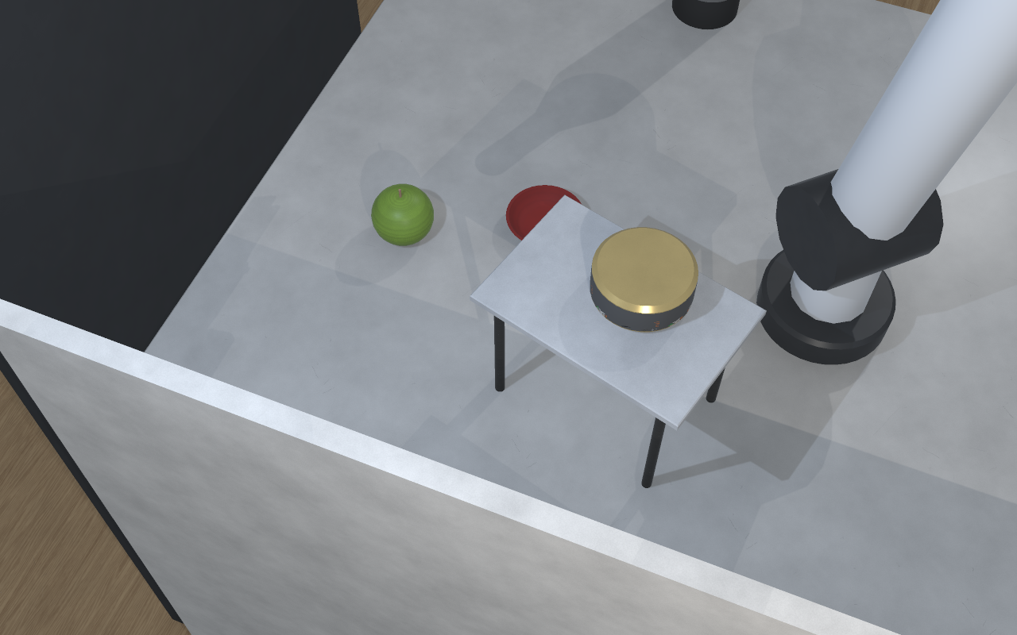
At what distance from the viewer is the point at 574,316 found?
0.959 m

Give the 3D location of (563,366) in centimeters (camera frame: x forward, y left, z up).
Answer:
(110.6, -5.1, -4.5)

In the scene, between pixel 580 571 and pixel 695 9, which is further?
pixel 695 9

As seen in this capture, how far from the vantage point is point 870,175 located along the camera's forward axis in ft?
3.000

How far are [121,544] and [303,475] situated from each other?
85.9 cm

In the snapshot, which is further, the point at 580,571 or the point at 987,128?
the point at 987,128

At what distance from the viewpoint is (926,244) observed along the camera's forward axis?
1.004 meters

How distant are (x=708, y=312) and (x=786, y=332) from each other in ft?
0.525

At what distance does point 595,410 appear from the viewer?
3.542ft

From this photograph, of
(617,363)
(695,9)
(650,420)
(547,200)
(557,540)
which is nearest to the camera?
(557,540)

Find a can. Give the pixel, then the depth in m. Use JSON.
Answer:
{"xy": [643, 279], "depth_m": 0.937}

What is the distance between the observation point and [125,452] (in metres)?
1.002

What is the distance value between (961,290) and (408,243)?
0.540 metres

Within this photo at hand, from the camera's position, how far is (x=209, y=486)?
98.8 centimetres

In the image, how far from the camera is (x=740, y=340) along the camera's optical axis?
94.7 centimetres

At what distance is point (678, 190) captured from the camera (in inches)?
48.12

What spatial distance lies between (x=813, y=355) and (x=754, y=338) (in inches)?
2.32

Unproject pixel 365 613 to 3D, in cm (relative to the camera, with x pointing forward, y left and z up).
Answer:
(110.8, 13.4, -27.7)
